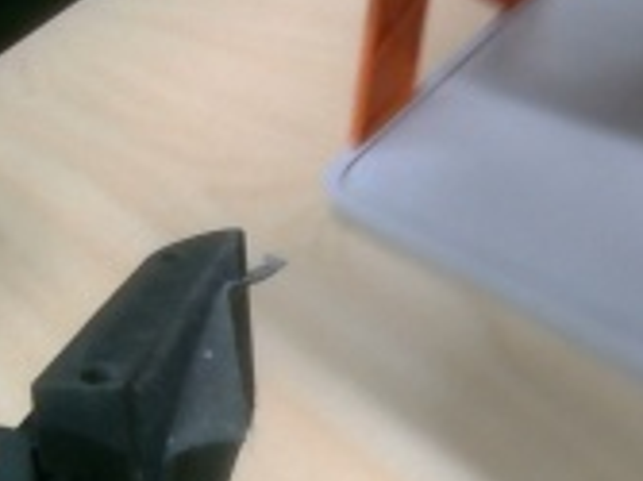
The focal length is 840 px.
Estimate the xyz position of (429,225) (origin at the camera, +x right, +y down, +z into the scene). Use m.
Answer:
(0.045, -0.006, 0.339)

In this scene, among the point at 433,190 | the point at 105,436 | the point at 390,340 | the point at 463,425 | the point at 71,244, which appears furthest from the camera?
the point at 71,244

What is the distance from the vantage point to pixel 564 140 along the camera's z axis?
345 mm

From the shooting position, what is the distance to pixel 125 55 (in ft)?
1.783

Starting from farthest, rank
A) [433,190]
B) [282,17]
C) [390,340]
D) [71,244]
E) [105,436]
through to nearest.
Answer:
[282,17], [71,244], [433,190], [390,340], [105,436]

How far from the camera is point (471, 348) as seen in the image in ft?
0.978

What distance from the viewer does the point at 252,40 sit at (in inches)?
19.76

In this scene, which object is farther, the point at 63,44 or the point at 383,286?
the point at 63,44

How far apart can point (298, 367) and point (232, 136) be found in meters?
0.161

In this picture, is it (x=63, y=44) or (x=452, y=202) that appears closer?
(x=452, y=202)

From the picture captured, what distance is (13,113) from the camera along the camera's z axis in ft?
1.782

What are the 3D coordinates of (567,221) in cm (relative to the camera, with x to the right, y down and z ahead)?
(9.5, -0.7, 31.5)

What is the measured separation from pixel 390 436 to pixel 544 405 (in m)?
0.054

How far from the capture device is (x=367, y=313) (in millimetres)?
328

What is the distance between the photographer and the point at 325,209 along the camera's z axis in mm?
378

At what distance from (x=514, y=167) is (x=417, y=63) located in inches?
3.14

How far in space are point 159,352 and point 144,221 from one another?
354mm

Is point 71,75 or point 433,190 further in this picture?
point 71,75

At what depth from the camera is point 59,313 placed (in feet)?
1.309

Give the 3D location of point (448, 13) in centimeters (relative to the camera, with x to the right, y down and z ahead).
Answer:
(6.8, -12.1, 44.0)

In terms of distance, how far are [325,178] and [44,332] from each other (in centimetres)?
14.3

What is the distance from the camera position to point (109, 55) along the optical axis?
1.809 feet
